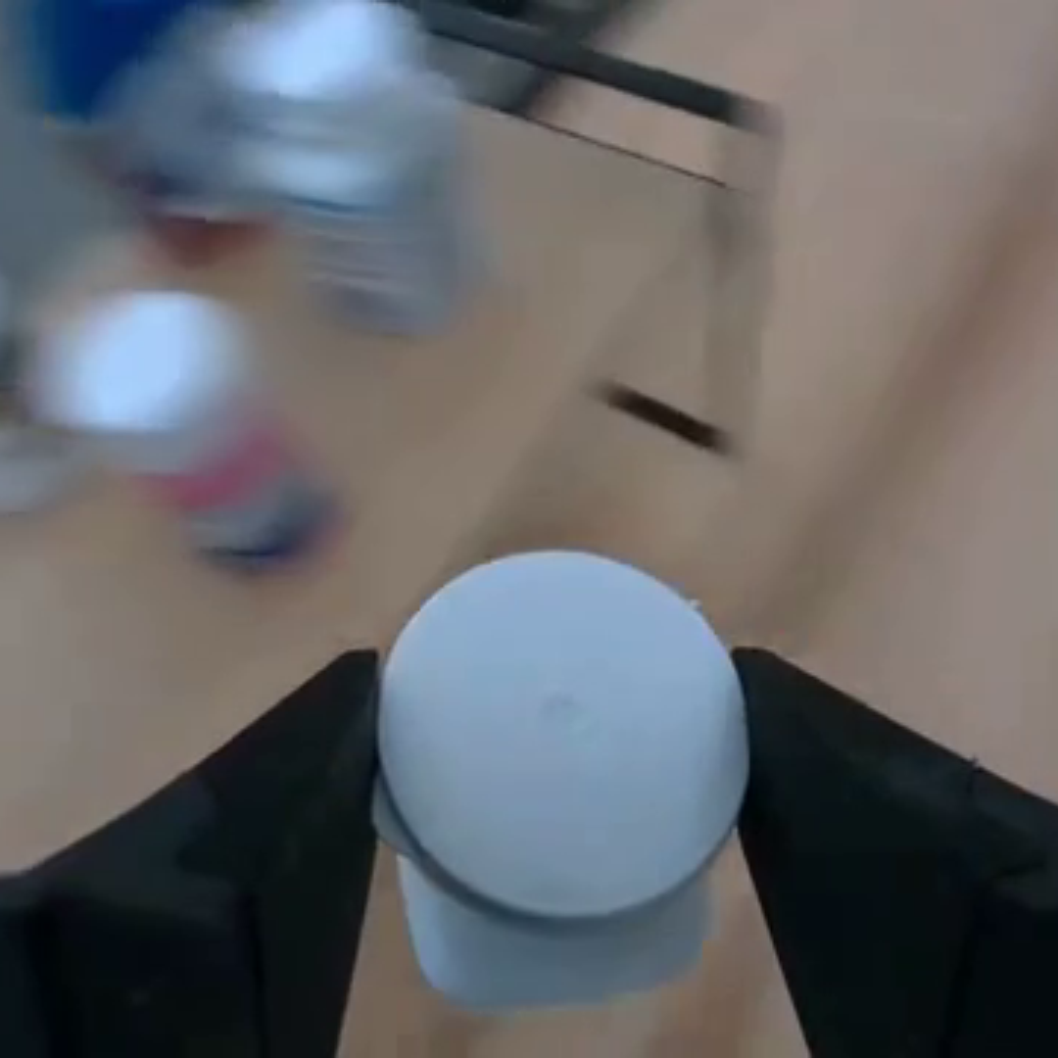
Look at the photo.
Query: Would the bottle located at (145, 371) turn out narrow enough for fingers spreading to 46 mm? (Y/N)
Result: Y
Query: In the frame, is the cap located at (562, 730) to the right or to the left of the bottle?
Result: right
Query: To reach where the cap located at (562, 730) sits, must the bottle move closer to the camera or farther from the camera?
Result: closer
Query: Down or up in the picture: which way must the cap located at (562, 730) go to end up at the bottle?
Result: up
